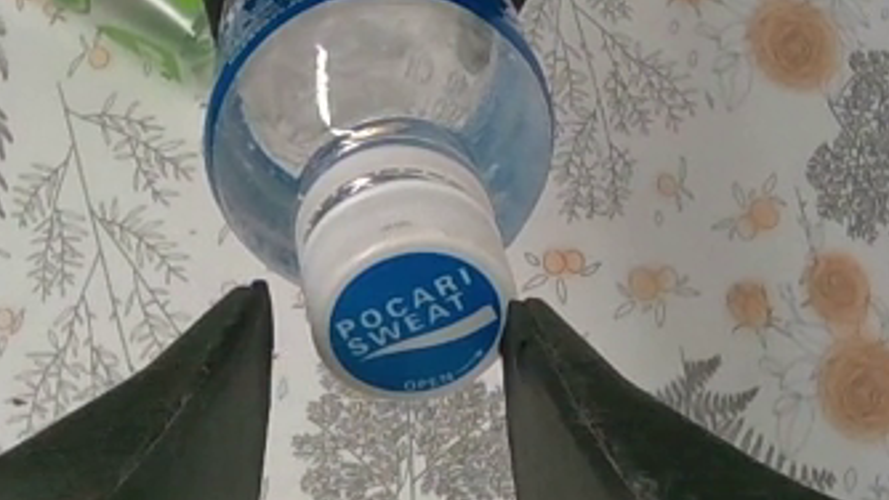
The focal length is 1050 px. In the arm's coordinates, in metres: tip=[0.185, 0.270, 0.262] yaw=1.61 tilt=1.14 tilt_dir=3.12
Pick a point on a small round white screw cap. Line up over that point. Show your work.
Small round white screw cap: pixel (408, 309)
Going straight down, the gripper lands at: (386, 319)
Gap right in the picture ≈ 0.002 m
Gap up in the picture ≈ 0.001 m
Picture right, in the arm's axes = (cos(yaw), sin(yaw)) = (cos(1.61), sin(1.61)) = (-0.039, 0.999)
Picture up, in the arm's axes = (-sin(yaw), cos(yaw)) = (-0.999, -0.039)
Move = gap right × picture right + gap up × picture up = 0.002 × (-0.039, 0.999) + 0.001 × (-0.999, -0.039) = (-0.001, 0.002) m
Goal = tip + move = (0.185, 0.270) + (-0.001, 0.002) = (0.184, 0.272) m
Length of the move = √((-0.001)² + 0.002²) = 0.002 m
Already lined up (within 0.02 m)? 0.002 < 0.02, so yes
